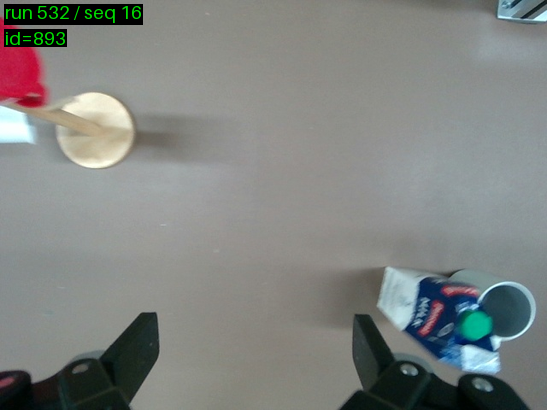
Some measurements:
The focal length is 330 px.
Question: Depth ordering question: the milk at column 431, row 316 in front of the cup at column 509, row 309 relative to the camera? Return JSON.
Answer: {"estimate": true}

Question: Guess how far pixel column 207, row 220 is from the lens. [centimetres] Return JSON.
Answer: {"estimate_cm": 55.7}

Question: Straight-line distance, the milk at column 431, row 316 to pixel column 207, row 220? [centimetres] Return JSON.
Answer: {"estimate_cm": 36.1}

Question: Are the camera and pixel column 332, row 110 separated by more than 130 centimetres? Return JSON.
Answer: {"estimate": false}

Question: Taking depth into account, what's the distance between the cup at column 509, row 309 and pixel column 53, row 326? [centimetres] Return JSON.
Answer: {"estimate_cm": 74.5}

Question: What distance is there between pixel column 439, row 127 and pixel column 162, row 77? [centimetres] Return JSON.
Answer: {"estimate_cm": 47.1}

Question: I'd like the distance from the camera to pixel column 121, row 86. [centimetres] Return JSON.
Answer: {"estimate_cm": 55.0}

